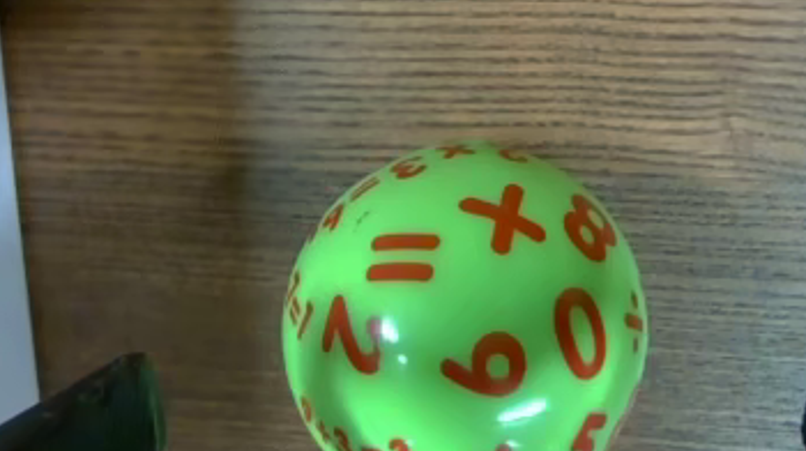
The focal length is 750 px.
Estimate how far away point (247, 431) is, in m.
0.180
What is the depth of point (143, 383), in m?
0.090
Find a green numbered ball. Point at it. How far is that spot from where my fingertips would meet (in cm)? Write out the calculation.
Where the fingertips would meet: pixel (500, 393), depth ≈ 9.5 cm
Green numbered ball: pixel (466, 304), depth ≈ 10.4 cm
Ahead = object depth − fingertip depth = 10.4 − 9.5 = 0.9 cm
Right of the fingertips ≈ -0.5 cm
Down from the fingertips ≈ -0.9 cm
Straight-line distance = √(ahead² + right² + down²) = √(0.9² + (-0.5)² + (-0.9)²) = 1.4 cm
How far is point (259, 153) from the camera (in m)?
0.171
